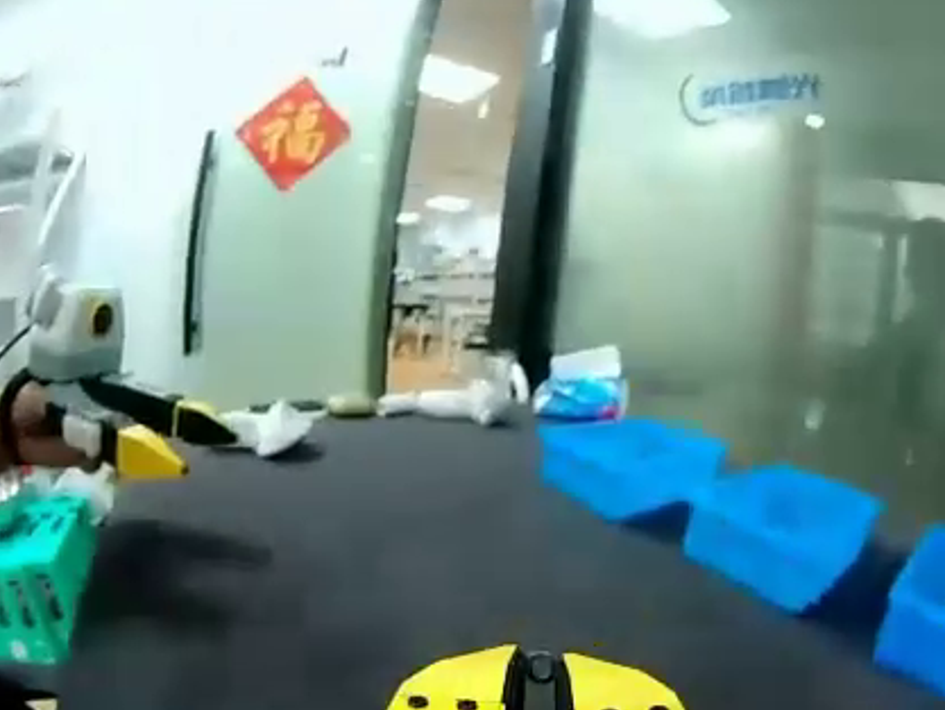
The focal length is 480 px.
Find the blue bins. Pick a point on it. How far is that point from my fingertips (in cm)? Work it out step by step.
Where the fingertips would meet: pixel (583, 622), depth ≈ 12.8 cm
Blue bins: pixel (631, 468), depth ≈ 39.0 cm
Ahead = object depth − fingertip depth = 39.0 − 12.8 = 26.2 cm
Right of the fingertips ≈ 6.1 cm
Down from the fingertips ≈ -2.0 cm
Total distance = √(ahead² + right² + down²) = √(26.2² + 6.1² + (-2.0)²) = 27.0 cm
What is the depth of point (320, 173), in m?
1.416
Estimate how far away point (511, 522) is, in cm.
38.0
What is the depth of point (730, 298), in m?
0.606
